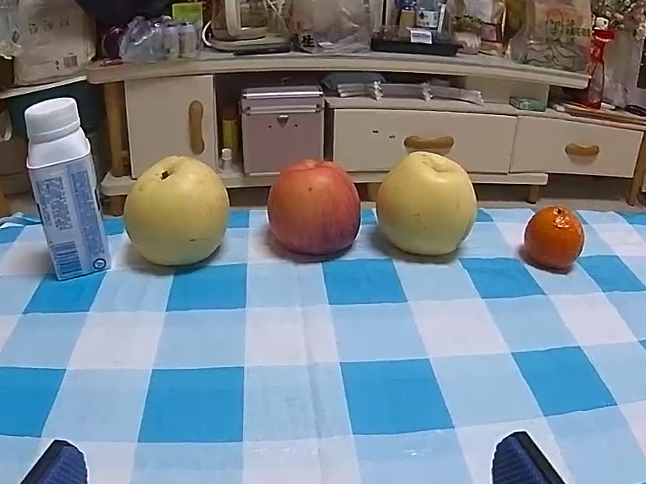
Give the depth of the red apple relative to the camera. Report lengths in millimetres. Digits only.
Answer: 366
Give the depth of the checked table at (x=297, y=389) relative to the camera. Report lengths in millimetres. Digits only.
Answer: 284
Give the depth of the small orange relative to the camera. Report lengths in millimetres. Digits only.
Answer: 367
Give the depth of the yellow pear relative to the camera. Report lengths in millimetres. Digits only.
Answer: 355
will need to grip the red apple, how wide is it
Report lengths in millimetres. Digits only.
Answer: 71
